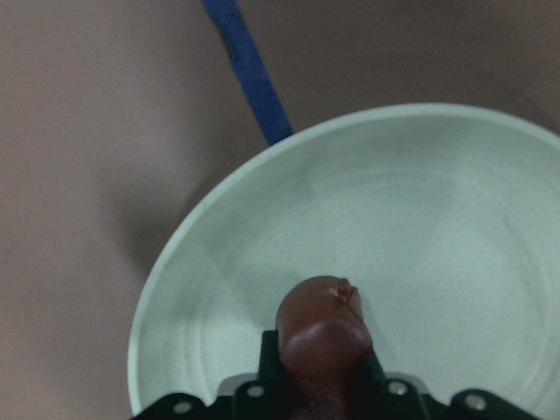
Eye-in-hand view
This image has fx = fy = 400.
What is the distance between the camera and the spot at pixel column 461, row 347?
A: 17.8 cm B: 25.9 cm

A

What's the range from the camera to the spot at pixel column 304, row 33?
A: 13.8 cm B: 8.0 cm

A

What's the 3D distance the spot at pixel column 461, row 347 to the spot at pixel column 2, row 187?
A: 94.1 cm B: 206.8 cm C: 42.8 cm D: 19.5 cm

D

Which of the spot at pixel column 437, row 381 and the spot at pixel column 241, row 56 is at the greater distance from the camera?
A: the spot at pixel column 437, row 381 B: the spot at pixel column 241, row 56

A

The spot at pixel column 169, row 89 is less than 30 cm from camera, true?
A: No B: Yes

B

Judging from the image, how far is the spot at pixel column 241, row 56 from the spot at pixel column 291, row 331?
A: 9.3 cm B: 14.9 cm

A

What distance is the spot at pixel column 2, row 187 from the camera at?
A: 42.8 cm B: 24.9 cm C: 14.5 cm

C

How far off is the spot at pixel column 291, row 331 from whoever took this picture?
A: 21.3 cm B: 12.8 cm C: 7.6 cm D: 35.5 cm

B

